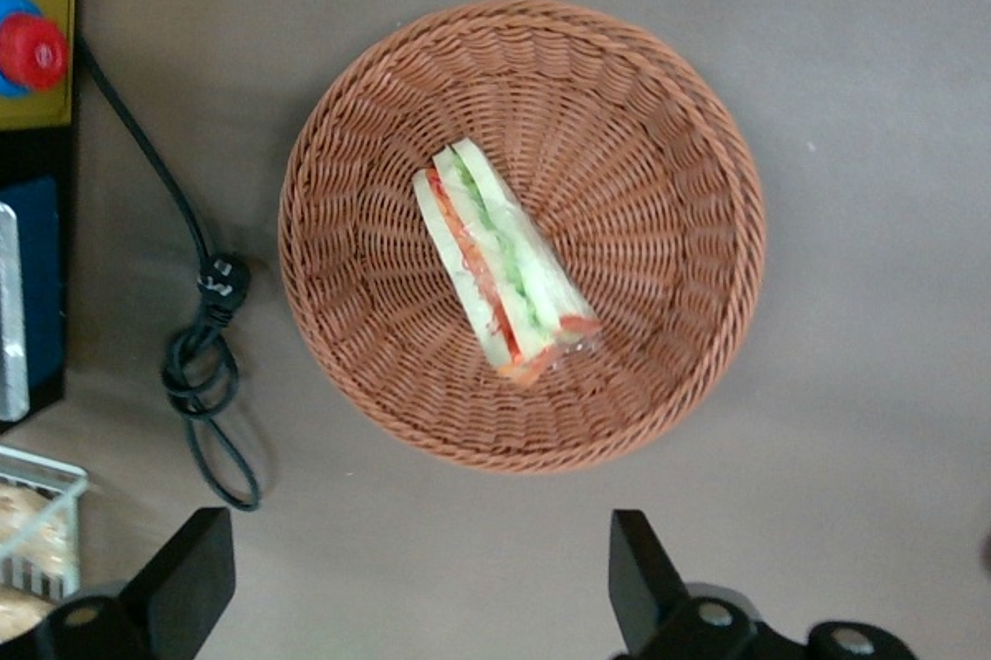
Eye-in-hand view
Avoiding the sandwich: gripper up or down in frame?
Answer: down
in the photo, which way should the gripper shift sideways to get out of the way of the basket located at 614,146?
Answer: left
Within the camera frame, is the basket located at 614,146 situated up or down from the sandwich?
Answer: up
What lateral direction in this image must the sandwich travel to become aligned with the gripper?
Answer: left
